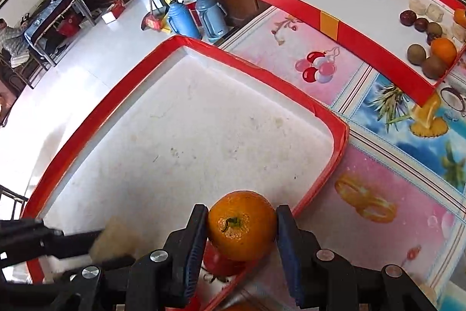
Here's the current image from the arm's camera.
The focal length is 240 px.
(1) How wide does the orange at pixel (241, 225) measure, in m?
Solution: 0.031 m
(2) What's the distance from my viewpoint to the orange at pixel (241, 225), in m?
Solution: 0.099 m
